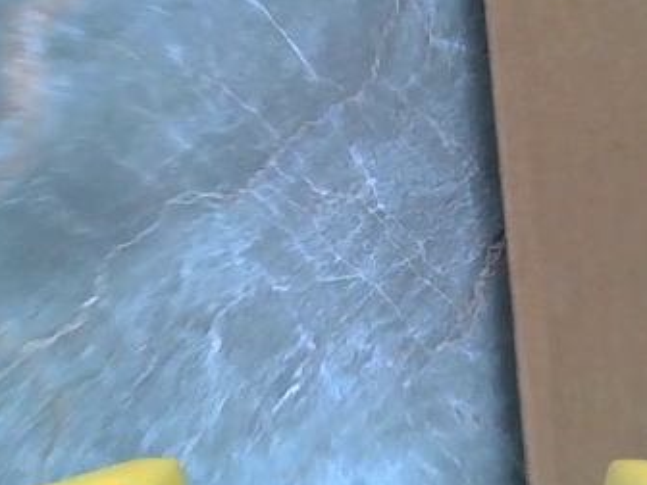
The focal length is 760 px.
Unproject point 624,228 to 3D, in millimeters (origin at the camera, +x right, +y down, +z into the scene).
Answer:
(57, -3, 139)

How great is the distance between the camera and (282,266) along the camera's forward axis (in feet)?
0.525

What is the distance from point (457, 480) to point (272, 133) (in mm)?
89

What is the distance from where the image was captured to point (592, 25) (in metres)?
0.140

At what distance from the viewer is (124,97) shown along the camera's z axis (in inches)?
5.87

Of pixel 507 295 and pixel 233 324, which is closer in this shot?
pixel 233 324

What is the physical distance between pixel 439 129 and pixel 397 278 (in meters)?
0.035

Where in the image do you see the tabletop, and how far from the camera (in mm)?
[126,137], 149 mm

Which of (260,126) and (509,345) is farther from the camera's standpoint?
(509,345)

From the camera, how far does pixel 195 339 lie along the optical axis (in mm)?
155

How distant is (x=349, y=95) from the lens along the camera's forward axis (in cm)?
16.4

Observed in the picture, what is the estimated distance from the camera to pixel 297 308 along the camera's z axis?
6.34 inches

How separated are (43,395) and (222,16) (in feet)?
0.267

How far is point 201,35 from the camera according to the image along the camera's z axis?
0.503ft

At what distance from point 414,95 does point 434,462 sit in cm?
8.4

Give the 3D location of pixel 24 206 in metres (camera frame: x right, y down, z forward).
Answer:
(-0.055, -0.007, 0.144)

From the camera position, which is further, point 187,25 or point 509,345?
point 509,345

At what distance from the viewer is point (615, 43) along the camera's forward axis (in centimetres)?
13.5
